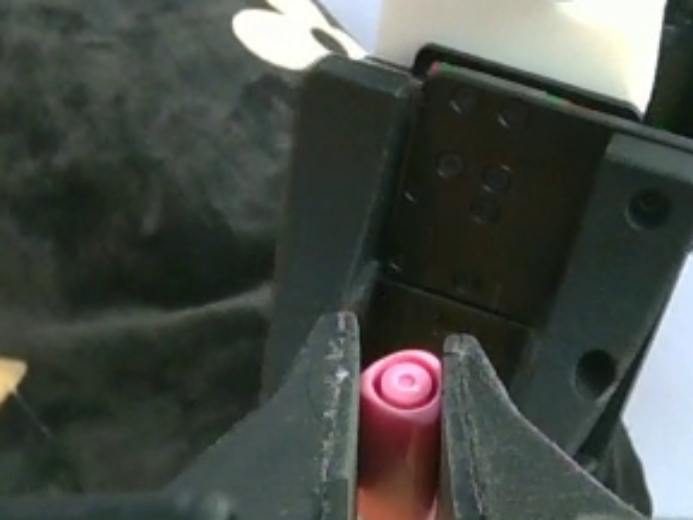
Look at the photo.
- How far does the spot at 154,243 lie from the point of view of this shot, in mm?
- 393mm
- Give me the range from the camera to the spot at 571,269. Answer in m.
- 0.176m
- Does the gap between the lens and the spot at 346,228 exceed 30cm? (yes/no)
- no
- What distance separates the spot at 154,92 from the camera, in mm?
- 422mm
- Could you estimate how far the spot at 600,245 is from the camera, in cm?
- 17.3cm
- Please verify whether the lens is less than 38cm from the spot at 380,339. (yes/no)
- yes
